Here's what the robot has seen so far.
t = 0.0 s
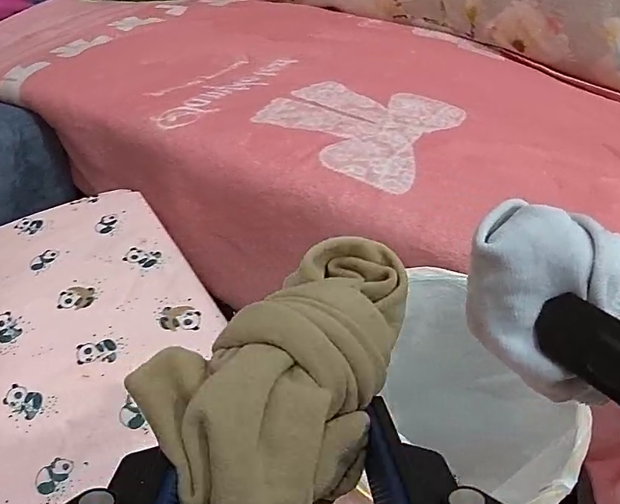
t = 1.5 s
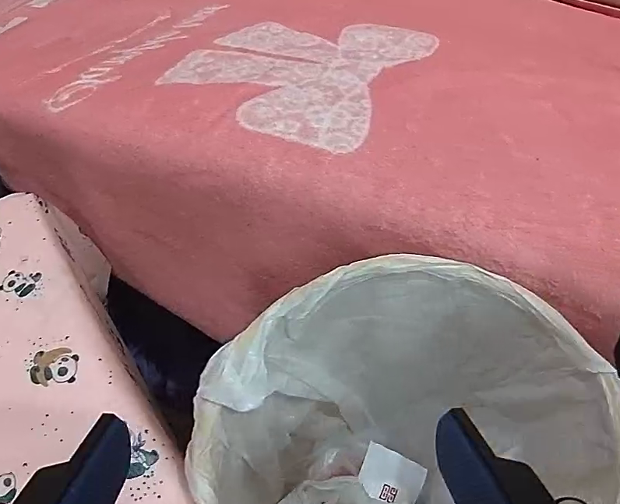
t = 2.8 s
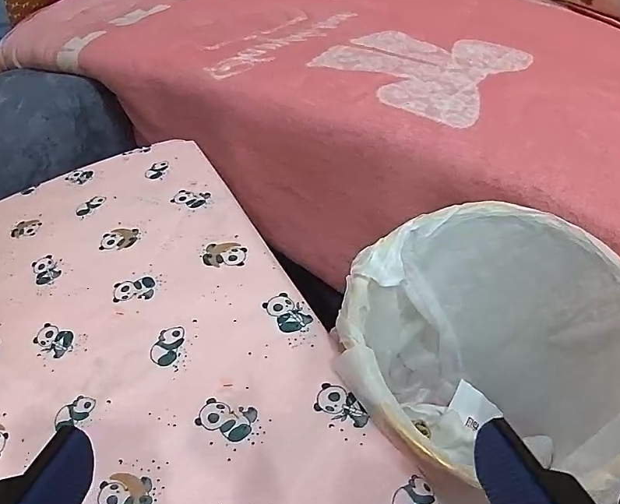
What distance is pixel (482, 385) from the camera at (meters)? ~0.48m.
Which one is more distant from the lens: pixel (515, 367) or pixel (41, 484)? Pixel (515, 367).
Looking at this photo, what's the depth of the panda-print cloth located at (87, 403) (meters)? ~0.27m.
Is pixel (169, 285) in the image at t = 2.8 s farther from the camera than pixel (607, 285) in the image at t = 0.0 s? Yep.
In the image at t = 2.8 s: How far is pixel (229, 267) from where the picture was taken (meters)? ~0.36m.
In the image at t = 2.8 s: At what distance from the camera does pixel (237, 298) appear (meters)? ~0.34m.
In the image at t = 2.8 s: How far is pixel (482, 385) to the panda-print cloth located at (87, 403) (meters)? ~0.39m.
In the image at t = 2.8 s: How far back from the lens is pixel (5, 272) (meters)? ~0.37m.
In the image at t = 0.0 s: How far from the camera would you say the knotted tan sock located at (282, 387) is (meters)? ~0.09m.
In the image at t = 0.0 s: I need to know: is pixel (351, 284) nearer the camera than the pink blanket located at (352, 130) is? Yep.
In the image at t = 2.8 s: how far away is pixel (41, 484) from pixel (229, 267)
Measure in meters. ~0.28m.
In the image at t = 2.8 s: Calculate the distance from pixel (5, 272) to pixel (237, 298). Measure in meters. ~0.22m.
